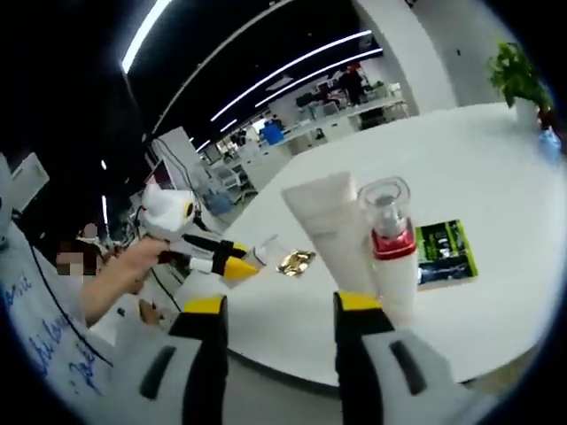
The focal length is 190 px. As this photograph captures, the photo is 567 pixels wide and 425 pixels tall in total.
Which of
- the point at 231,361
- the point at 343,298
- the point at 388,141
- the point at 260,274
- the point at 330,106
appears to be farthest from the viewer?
the point at 330,106

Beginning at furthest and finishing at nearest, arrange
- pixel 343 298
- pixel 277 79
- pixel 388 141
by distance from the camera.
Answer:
pixel 277 79 → pixel 388 141 → pixel 343 298

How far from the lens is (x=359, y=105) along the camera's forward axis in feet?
8.422

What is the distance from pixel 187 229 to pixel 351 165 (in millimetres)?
570

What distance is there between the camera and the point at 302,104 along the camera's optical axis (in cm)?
481.9

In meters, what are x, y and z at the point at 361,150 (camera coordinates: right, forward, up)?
(0.336, 0.697, 0.257)

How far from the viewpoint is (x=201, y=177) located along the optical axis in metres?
3.901

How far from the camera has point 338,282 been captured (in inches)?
6.96

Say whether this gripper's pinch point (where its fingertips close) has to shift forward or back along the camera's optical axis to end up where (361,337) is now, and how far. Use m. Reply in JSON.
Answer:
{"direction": "back", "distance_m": 0.069}

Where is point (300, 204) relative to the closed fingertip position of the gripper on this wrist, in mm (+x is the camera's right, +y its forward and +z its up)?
(4, 18, 60)

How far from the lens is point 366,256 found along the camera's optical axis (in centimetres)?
14.5

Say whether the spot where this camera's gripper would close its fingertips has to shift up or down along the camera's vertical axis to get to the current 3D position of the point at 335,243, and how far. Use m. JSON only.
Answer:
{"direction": "up", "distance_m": 0.029}

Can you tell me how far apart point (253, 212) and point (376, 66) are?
19.011ft

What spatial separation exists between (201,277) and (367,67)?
6055 millimetres

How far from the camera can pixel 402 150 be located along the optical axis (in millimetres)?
503

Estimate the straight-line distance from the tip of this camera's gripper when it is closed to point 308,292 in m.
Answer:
0.170

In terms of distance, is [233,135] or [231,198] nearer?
[231,198]

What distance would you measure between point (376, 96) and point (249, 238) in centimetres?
371.7

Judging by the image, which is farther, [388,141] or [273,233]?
[388,141]

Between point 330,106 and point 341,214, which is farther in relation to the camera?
point 330,106

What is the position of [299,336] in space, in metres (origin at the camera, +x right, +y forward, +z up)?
(0.025, 0.213, -0.173)

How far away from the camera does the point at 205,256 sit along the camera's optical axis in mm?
241

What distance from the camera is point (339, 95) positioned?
360.2 cm

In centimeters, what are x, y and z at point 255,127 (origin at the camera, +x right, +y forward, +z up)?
(-80.0, 529.6, 261.0)

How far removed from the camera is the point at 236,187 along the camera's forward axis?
353.8cm

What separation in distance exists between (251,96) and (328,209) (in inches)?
237.39

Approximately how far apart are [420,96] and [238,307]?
2.850 metres
